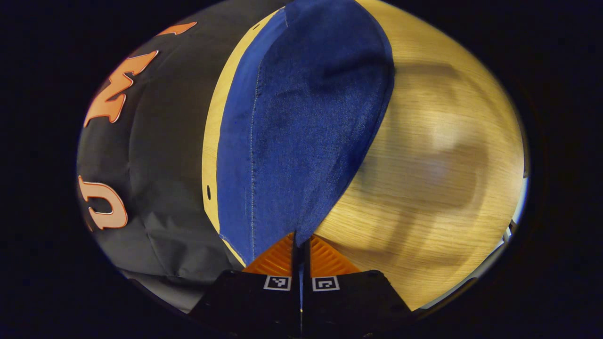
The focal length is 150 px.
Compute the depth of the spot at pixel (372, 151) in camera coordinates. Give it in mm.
around 99 mm
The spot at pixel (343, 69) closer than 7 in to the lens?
yes
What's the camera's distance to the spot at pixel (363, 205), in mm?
around 106 mm
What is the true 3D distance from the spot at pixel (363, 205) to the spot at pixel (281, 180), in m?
around 0.088 m
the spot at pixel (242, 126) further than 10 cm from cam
yes
